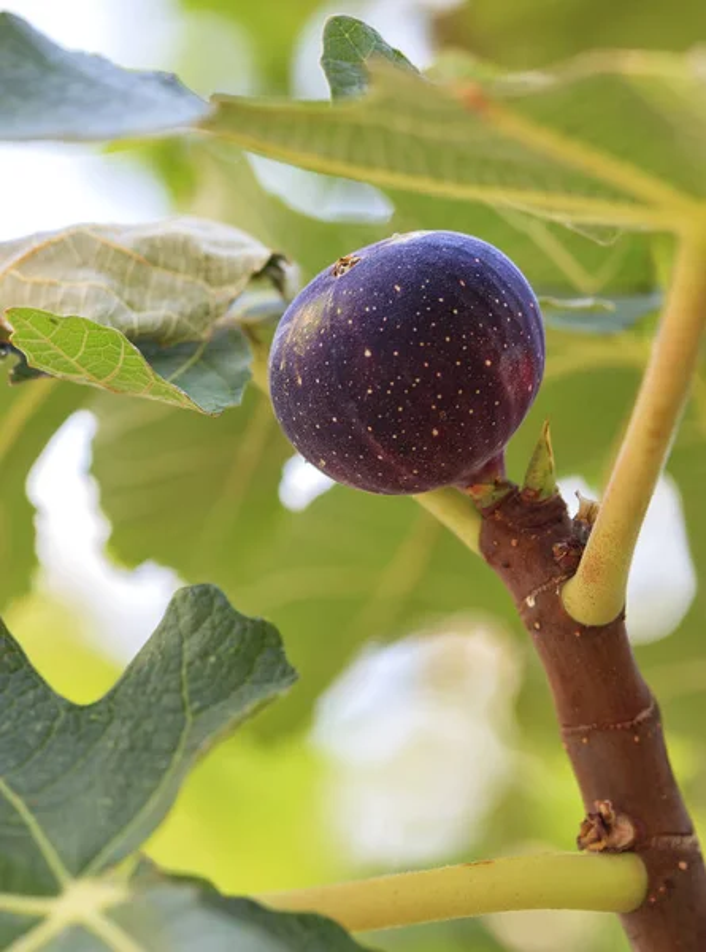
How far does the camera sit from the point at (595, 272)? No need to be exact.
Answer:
0.46 meters
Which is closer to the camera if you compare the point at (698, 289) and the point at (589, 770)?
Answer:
the point at (698, 289)
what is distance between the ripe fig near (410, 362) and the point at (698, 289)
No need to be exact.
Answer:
0.06 meters
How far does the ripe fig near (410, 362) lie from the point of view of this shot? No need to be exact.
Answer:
0.31 meters
